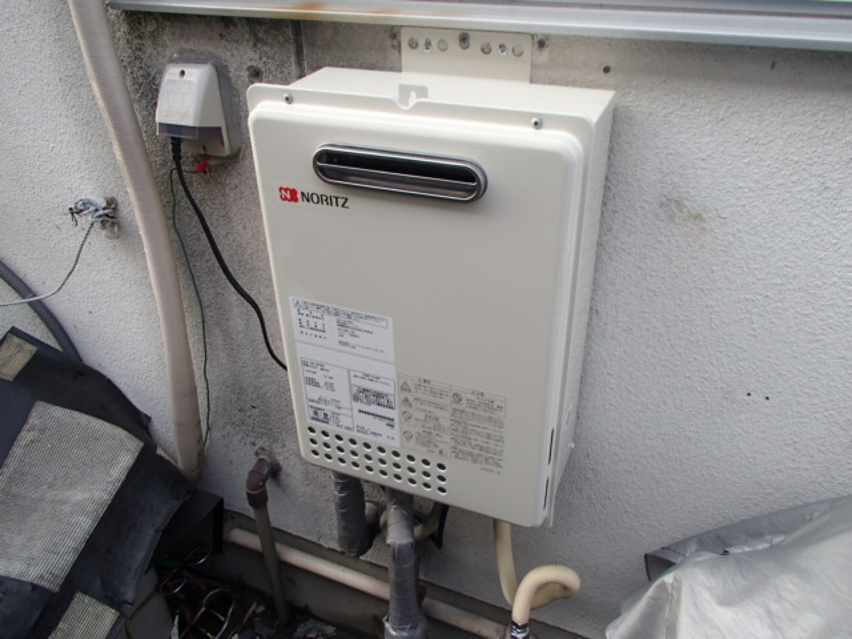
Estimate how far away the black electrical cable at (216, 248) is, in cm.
99.0
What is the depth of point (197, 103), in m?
0.853
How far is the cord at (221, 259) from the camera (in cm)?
99.0
